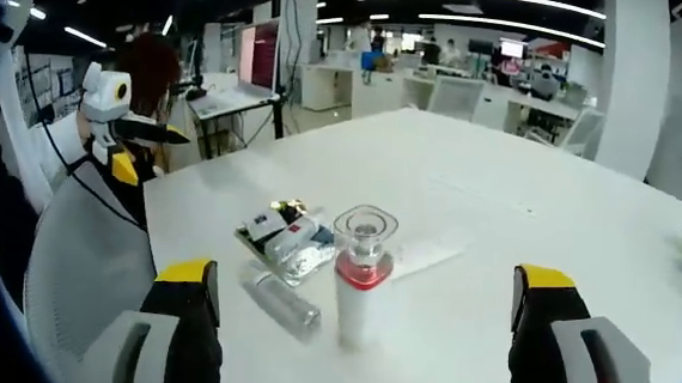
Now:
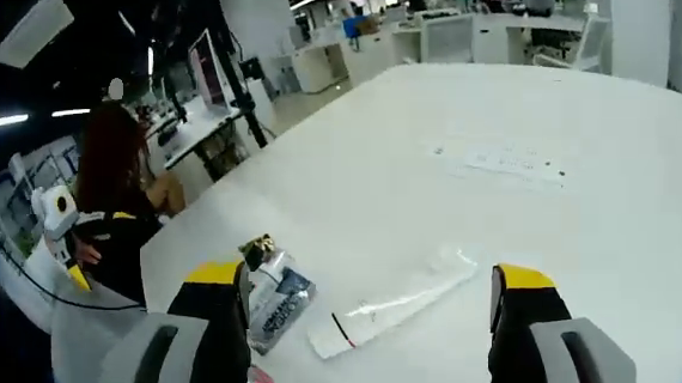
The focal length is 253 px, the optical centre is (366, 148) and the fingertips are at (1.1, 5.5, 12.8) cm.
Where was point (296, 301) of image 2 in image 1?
[327, 249]
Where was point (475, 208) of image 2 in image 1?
[465, 218]
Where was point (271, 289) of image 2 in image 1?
[309, 235]
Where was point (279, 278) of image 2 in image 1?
[316, 229]
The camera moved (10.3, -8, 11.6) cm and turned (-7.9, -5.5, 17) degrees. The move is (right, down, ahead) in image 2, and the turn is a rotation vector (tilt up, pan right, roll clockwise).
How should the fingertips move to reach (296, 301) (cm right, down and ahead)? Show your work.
Match in image 1: (327, 249)
Lens distortion: too large to triangulate
Depth ~ 25.6 cm
Right of the camera ~ -8.4 cm
Down from the camera ~ 18.3 cm
From the fingertips = (right, down, depth) - fingertips = (-8.4, 18.3, 25.6) - (1.1, 5.5, 12.8) = (-9.5, 12.8, 12.8) cm
Between the fingers? no
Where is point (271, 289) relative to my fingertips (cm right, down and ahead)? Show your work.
Match in image 1: (309, 235)
Lens distortion: too large to triangulate
Depth ~ 26.2 cm
Right of the camera ~ -11.8 cm
Down from the camera ~ 17.3 cm
From the fingertips = (right, down, depth) - fingertips = (-11.8, 17.3, 26.2) - (1.1, 5.5, 12.8) = (-12.9, 11.8, 13.4) cm
Between the fingers? no
